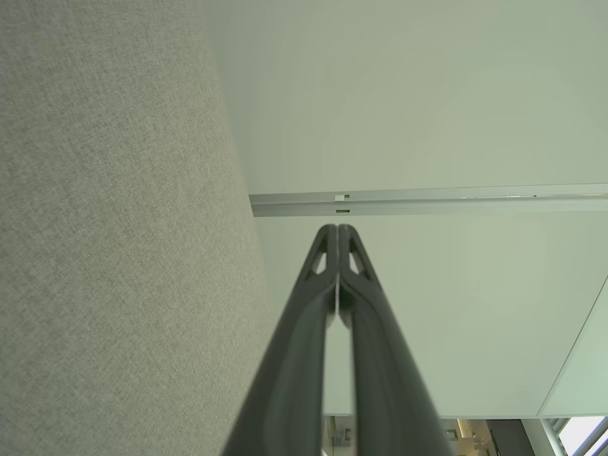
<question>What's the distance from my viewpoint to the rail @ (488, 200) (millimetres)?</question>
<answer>695</answer>
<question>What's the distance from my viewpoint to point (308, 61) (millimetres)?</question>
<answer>601</answer>
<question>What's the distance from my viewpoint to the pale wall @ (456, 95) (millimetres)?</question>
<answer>591</answer>
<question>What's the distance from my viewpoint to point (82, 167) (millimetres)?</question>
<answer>168</answer>
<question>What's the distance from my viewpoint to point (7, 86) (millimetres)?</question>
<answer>131</answer>
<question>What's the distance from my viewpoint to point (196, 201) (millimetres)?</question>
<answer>281</answer>
